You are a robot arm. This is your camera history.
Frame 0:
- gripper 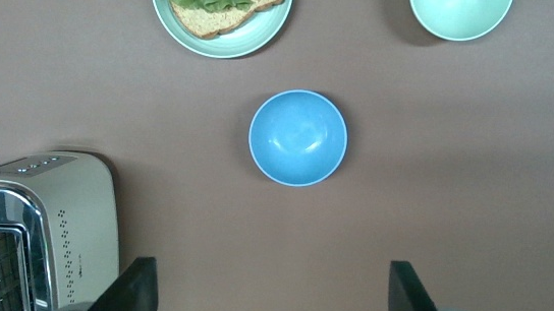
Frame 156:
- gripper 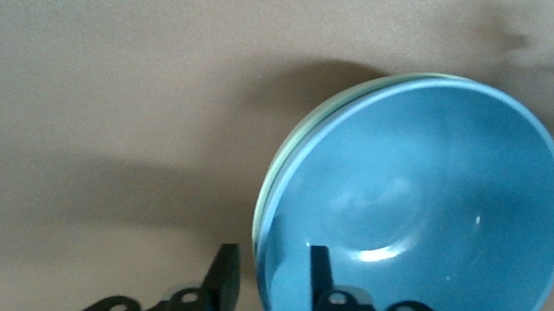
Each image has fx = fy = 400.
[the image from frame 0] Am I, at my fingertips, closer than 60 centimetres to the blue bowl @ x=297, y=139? Yes.
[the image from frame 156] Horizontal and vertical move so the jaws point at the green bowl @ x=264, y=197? 0.3 centimetres to the left; 3.9 centimetres up.
